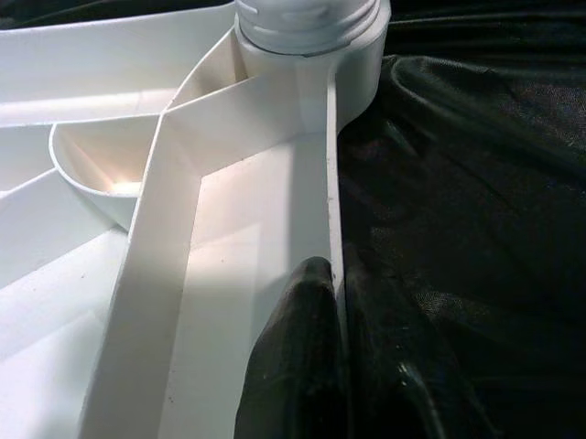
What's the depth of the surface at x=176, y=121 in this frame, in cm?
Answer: Maybe 16.0 cm.
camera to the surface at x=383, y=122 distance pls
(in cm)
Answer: It's about 16.9 cm away.
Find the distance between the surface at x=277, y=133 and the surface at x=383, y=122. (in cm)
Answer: roughly 4.9 cm
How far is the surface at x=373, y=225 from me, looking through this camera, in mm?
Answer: About 144 mm.
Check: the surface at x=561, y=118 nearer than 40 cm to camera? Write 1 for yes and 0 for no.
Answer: 1
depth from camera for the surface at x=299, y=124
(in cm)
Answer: Depth: 17.7 cm.
